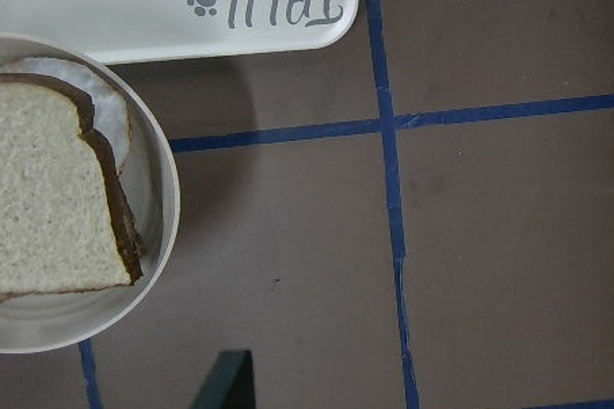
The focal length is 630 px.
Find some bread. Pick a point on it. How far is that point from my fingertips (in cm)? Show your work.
Where the fingertips would meet: pixel (440, 360), depth: about 16.0 cm
Bread: pixel (46, 225), depth: about 37.2 cm
Forward = object depth - fingertip depth = 37.2 - 16.0 = 21.2 cm
Right of the fingertips: about -21.7 cm
Down from the fingertips: about -0.4 cm
Distance = sqrt(forward^2 + right^2 + down^2) = sqrt(21.2^2 + (-21.7)^2 + (-0.4)^2) = 30.3 cm
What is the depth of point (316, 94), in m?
0.450
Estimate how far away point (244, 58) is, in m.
0.445
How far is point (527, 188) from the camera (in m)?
0.462
